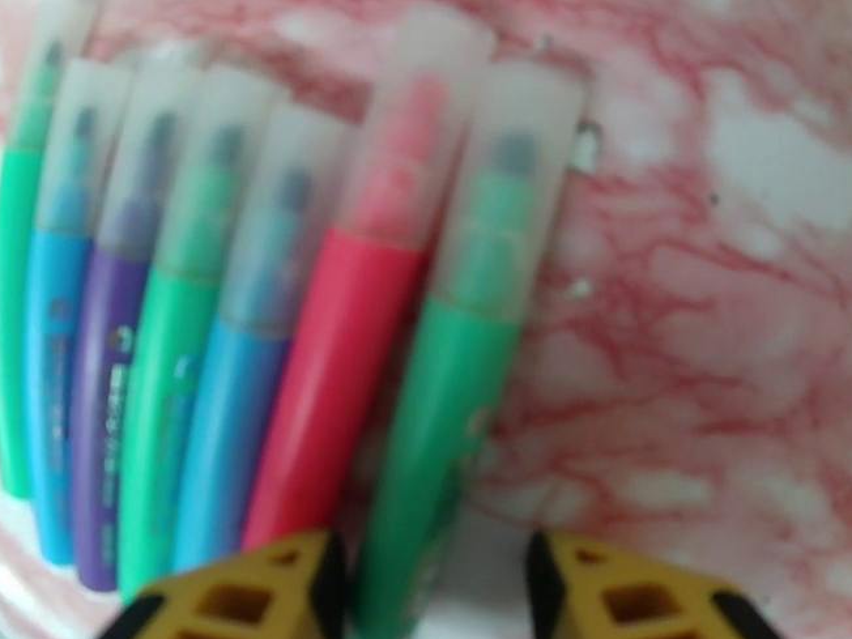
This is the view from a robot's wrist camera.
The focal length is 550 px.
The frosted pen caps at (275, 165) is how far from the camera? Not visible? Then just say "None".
8.4 cm
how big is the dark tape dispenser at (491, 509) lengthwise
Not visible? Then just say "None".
None
